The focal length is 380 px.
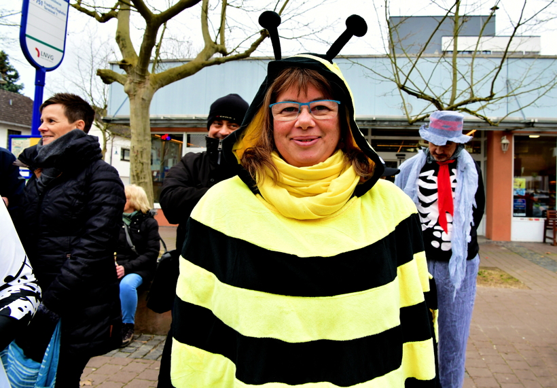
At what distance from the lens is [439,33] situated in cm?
1587

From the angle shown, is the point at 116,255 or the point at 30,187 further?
the point at 116,255

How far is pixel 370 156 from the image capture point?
149 centimetres

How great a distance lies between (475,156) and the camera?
1197 centimetres

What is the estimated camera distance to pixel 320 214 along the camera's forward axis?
4.48 ft

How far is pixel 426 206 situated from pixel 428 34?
15.3 meters

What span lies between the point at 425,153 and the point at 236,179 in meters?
2.03

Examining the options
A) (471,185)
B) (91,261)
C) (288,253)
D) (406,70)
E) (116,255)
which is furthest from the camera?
(406,70)

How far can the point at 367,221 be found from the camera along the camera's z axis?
1426mm

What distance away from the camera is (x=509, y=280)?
689cm

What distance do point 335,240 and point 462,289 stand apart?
1.81 metres

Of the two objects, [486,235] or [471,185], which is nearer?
[471,185]

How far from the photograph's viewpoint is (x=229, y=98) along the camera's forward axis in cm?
241

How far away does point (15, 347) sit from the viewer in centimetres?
216

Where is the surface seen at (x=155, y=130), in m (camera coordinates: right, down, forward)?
(-4.20, -2.15, 12.82)

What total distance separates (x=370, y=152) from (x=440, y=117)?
169 cm

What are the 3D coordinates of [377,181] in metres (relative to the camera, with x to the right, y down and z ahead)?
(0.41, -0.05, 1.56)

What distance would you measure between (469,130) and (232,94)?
33.1 feet

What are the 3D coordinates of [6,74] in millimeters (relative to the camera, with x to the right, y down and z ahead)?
(-26093, -11467, 36062)

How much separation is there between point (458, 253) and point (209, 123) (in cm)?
193

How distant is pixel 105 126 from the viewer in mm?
16703

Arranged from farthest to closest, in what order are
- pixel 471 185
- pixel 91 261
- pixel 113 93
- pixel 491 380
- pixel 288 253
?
pixel 113 93
pixel 491 380
pixel 471 185
pixel 91 261
pixel 288 253

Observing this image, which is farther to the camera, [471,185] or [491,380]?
[491,380]
